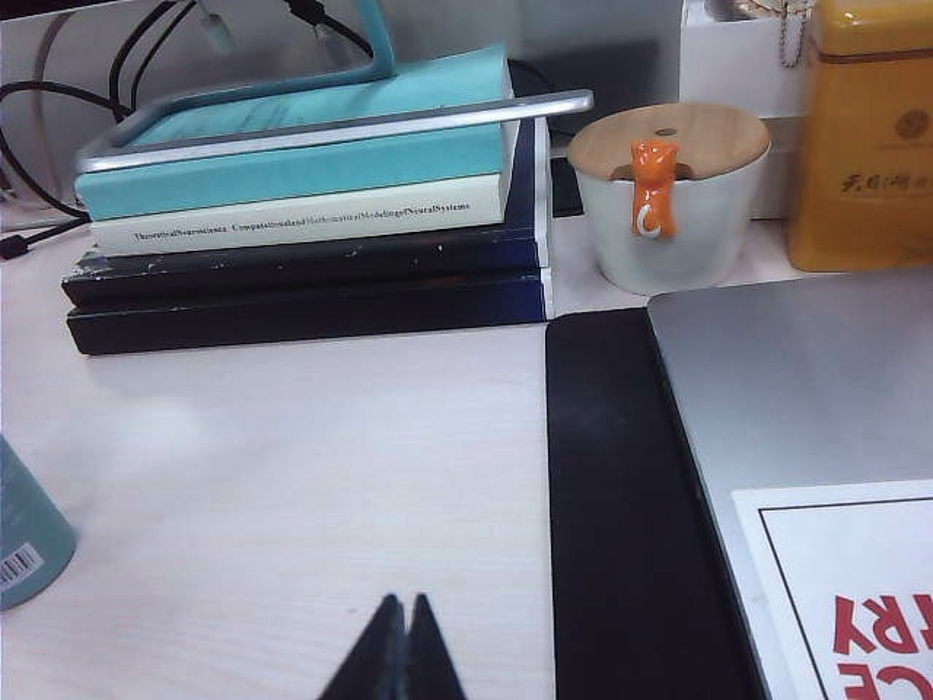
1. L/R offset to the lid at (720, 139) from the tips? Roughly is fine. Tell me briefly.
About 13 centimetres to the right, I think.
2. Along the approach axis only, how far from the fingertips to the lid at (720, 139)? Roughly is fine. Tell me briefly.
About 29 centimetres, forward only.
